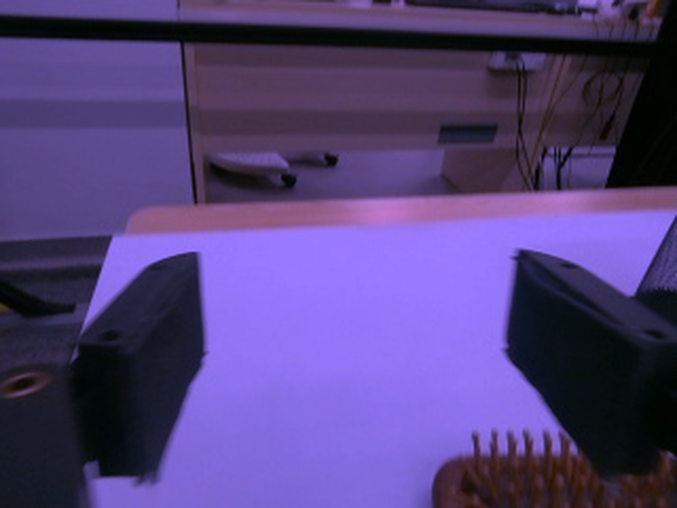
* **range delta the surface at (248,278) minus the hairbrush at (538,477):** 0.14 m
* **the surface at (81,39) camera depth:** 0.87 m
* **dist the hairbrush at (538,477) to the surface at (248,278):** 0.21 m
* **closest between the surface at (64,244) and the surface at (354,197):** The surface at (64,244)
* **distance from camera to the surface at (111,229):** 1.39 m
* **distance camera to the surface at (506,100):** 1.54 m
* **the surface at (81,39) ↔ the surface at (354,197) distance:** 1.23 m
